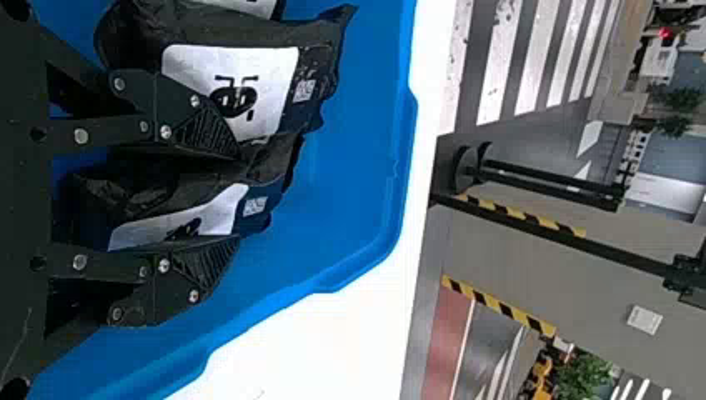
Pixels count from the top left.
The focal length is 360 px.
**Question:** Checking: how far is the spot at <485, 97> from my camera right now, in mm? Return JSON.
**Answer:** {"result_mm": 2386}

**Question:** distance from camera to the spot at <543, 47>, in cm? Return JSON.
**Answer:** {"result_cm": 298.6}

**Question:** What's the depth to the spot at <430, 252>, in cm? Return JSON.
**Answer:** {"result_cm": 241.7}

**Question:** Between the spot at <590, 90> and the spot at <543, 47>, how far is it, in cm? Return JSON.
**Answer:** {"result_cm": 273.7}

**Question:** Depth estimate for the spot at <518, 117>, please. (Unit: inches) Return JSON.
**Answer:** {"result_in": 118.8}

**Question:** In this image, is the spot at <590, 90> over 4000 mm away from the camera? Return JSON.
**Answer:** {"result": true}

